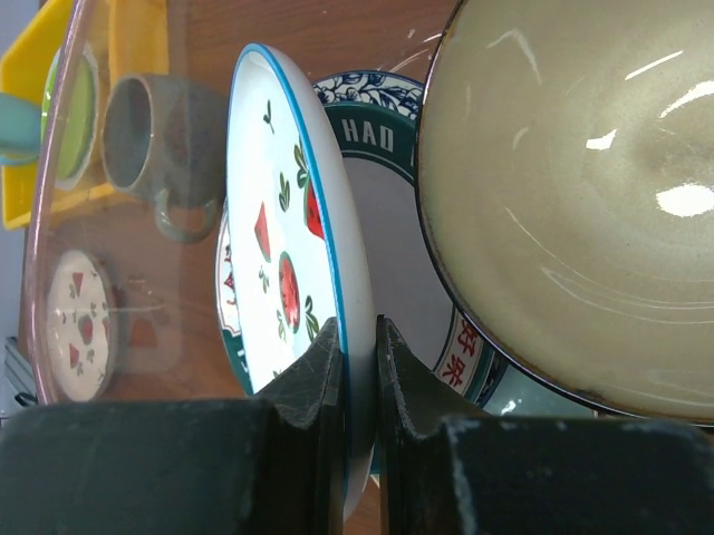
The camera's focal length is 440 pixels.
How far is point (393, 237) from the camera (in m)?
0.221
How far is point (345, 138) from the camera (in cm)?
23.5
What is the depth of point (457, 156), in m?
0.137
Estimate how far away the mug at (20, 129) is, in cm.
58.0
